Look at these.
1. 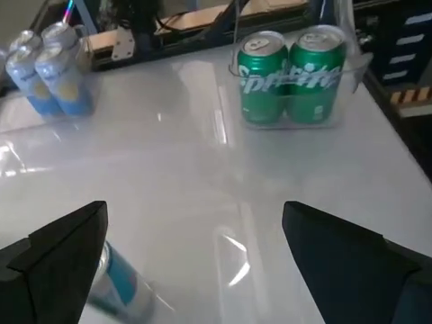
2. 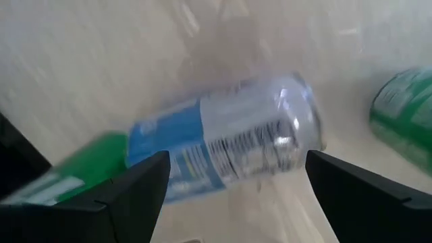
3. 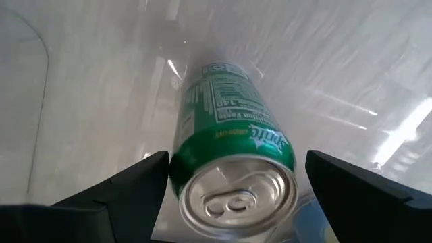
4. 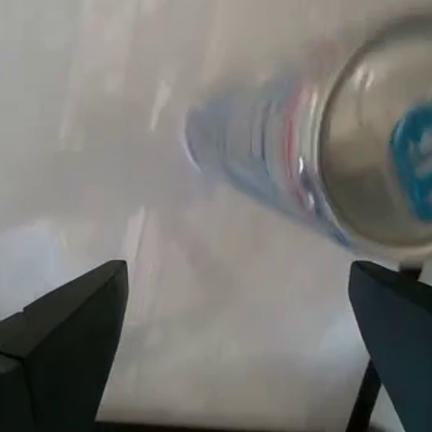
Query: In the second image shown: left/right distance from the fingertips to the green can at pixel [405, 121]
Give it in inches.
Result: Close to 3.9 in to the right.
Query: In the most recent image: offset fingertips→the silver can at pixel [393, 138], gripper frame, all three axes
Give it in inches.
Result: The fingertips need to go 1.0 in to the right, 1.7 in up and 0.8 in back.
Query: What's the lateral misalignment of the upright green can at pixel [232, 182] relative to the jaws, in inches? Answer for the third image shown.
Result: Something like 0.2 in to the left.
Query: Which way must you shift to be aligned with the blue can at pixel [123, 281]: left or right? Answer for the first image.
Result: Pretty sure it's left.
